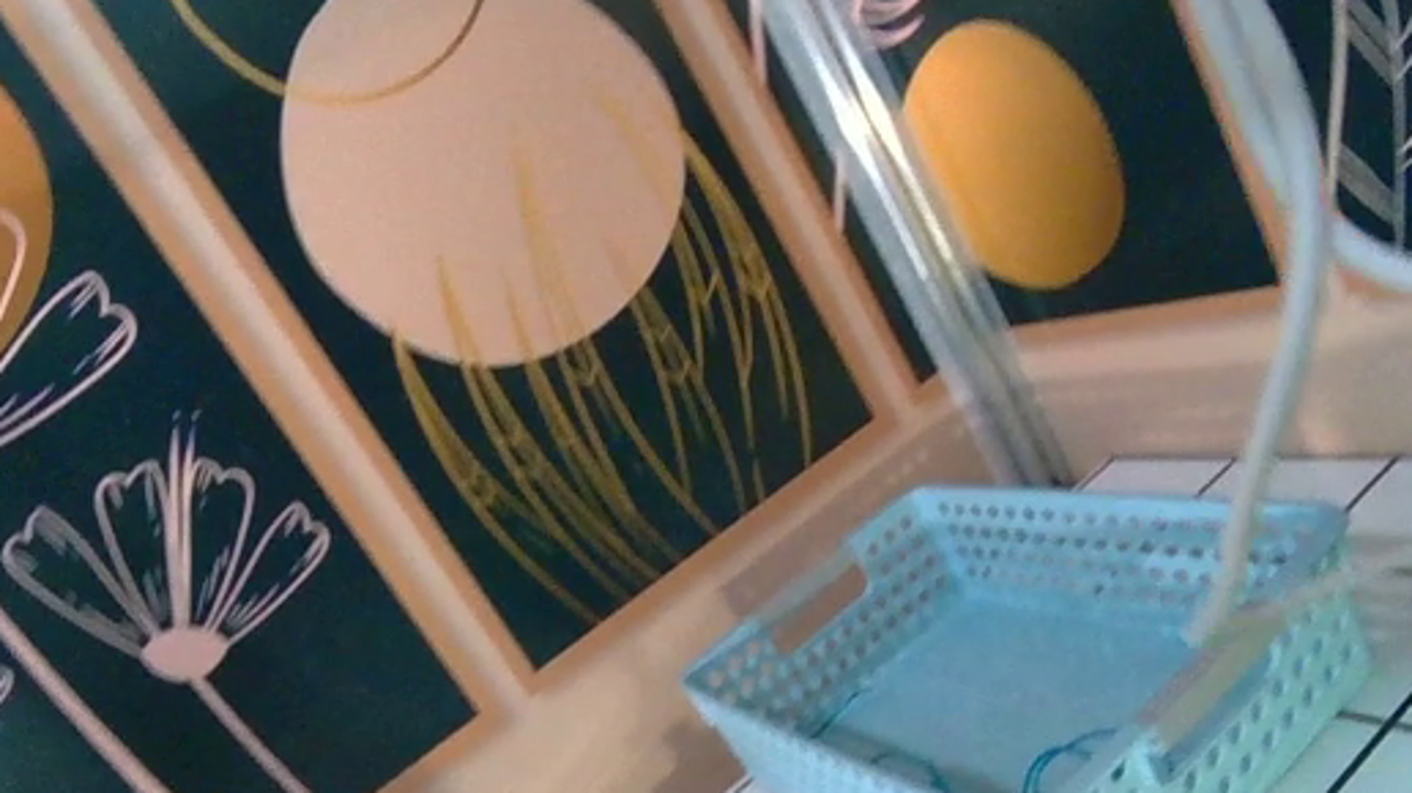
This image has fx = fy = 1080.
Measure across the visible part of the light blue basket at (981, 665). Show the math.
True size ≈ 32.2 cm
Edges: (708, 658), (1353, 690)
Apparent size = sqrt((1353 - 708)^2 + (690 - 658)^2) = 646 px
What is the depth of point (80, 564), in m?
0.583
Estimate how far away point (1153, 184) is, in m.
0.620
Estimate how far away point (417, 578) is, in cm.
65.8
